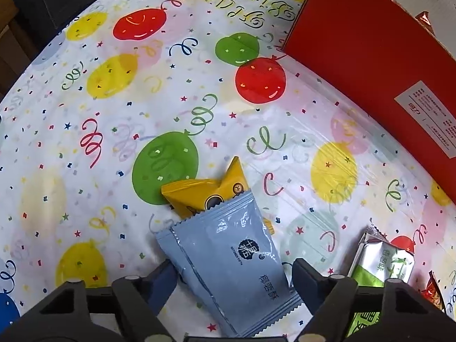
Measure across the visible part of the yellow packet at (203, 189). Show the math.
Actual size ≈ 4.8 cm
Endpoints: (170, 203), (243, 174)
Apparent size = √((243 - 170)² + (203 - 174)²) = 79 px
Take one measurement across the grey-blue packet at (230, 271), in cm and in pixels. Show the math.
Actual size ≈ 5.3 cm
Endpoints: (191, 290), (277, 250)
Apparent size = √((277 - 191)² + (290 - 250)²) = 95 px
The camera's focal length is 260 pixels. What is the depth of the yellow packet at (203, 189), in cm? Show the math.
Depth = focal length · actual size / apparent size = 260 · 4.8 / 79 = 15.8 cm
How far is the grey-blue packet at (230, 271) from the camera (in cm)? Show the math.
Depth = focal length · actual size / apparent size = 260 · 5.3 / 95 = 14.5 cm
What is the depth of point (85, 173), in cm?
16.1
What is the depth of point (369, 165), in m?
0.199
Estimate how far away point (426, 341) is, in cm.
4.9
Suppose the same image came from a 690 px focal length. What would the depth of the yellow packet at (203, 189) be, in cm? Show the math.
Depth = focal length · actual size / apparent size = 690 · 4.8 / 79 = 41.9 cm
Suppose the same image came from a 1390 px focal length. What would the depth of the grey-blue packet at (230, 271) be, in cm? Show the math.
Depth = focal length · actual size / apparent size = 1390 · 5.3 / 95 = 77.5 cm
